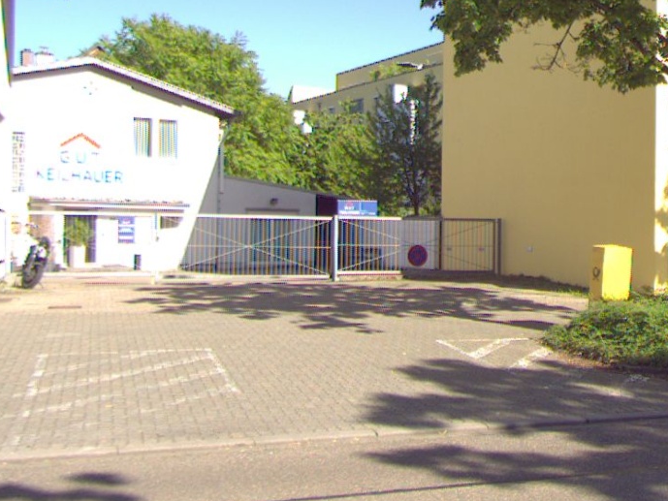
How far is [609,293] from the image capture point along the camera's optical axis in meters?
13.8

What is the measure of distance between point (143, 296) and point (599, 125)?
34.9 ft

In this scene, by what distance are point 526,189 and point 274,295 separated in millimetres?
9561

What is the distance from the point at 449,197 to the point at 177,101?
13008mm

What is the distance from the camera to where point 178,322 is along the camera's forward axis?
14.8 metres

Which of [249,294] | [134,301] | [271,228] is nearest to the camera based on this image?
[134,301]

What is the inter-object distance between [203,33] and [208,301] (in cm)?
3563

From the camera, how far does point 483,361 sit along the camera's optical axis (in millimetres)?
11328

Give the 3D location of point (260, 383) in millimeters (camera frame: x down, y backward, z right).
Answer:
(1303, -10140, -707)

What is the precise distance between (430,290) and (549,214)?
5.84 meters

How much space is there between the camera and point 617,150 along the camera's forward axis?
2093 cm

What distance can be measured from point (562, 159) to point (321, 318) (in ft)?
34.9

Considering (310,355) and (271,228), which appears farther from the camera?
(271,228)

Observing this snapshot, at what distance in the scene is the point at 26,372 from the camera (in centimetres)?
1092

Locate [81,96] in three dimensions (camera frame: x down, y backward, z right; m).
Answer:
(-5.54, -37.93, -9.13)

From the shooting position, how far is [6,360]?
11705mm

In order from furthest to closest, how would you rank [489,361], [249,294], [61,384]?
1. [249,294]
2. [489,361]
3. [61,384]

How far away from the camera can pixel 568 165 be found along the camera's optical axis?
23271 mm

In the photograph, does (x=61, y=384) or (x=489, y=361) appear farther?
(x=489, y=361)

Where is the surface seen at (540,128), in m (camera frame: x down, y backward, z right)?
(-3.13, -24.89, 5.50)

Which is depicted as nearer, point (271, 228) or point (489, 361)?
point (489, 361)

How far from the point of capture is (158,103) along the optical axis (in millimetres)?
39284

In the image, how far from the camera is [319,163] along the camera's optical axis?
186ft
